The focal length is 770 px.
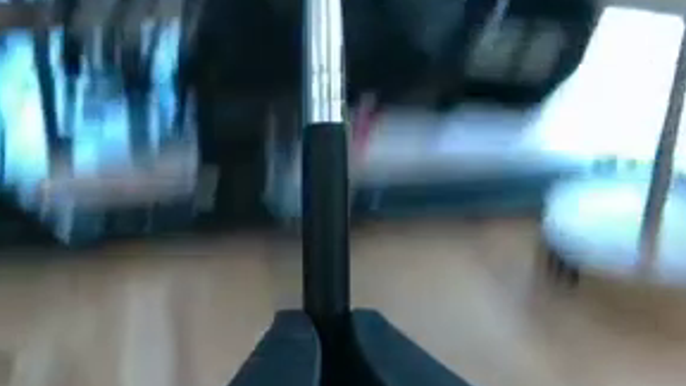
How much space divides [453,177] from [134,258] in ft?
0.849

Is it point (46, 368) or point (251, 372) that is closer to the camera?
point (251, 372)

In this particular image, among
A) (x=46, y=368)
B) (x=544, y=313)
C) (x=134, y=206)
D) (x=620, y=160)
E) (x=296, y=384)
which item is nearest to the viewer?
(x=296, y=384)

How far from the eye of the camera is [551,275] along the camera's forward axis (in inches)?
20.62

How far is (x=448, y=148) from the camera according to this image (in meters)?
0.683

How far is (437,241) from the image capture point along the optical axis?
565 mm

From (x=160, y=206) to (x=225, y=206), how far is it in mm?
47

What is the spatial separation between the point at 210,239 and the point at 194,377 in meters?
0.163

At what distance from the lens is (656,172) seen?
1.705 ft

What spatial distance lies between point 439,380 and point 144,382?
359 mm

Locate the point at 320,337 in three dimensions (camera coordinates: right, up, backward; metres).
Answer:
(-0.003, -0.018, -0.097)

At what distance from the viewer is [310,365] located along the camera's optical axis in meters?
0.085

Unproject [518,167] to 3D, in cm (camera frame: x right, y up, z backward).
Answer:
(14.0, 2.0, -64.4)

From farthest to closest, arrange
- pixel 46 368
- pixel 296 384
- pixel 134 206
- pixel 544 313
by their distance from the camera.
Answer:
pixel 134 206 → pixel 544 313 → pixel 46 368 → pixel 296 384

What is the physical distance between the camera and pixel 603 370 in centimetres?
43.1

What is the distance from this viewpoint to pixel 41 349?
17.14 inches

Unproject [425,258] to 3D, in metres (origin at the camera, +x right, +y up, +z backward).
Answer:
(0.055, -0.045, -0.542)

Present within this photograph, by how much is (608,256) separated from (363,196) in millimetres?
184

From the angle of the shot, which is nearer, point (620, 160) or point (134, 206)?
point (134, 206)

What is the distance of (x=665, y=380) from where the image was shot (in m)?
0.426

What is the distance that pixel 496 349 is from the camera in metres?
0.447

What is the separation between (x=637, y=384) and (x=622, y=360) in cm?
2.1

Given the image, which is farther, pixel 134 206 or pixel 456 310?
pixel 134 206
